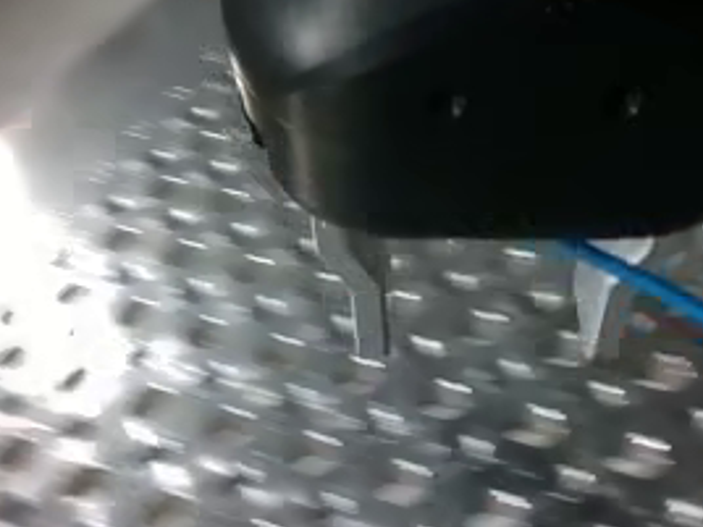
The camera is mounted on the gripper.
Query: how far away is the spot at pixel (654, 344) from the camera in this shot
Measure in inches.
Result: 6.4 inches
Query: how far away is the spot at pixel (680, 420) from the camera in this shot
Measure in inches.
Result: 5.9 inches
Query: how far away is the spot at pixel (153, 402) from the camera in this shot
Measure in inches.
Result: 7.0 inches
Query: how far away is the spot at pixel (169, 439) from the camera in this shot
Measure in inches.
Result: 6.8 inches
